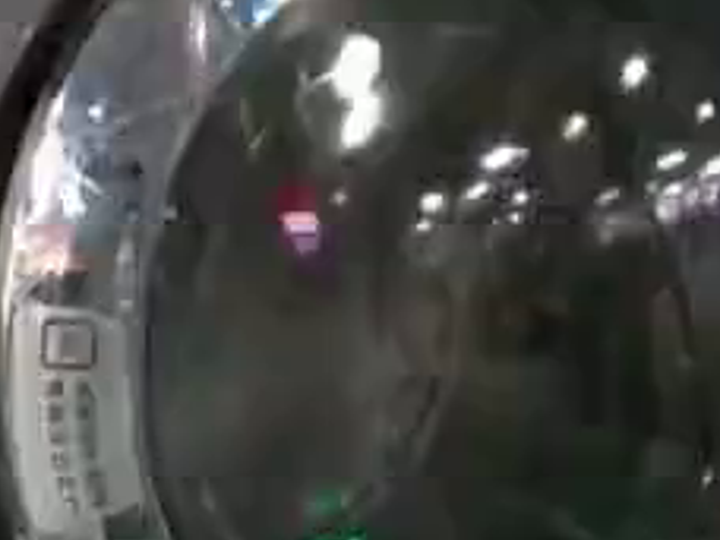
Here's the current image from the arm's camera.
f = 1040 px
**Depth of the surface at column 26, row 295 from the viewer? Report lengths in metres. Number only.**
0.441

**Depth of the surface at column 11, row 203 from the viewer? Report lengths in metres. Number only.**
0.455

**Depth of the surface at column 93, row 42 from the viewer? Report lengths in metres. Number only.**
0.461

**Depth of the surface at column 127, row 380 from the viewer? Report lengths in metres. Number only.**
0.450

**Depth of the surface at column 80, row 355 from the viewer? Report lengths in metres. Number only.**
0.445

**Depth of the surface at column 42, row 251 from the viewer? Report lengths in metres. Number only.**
0.444

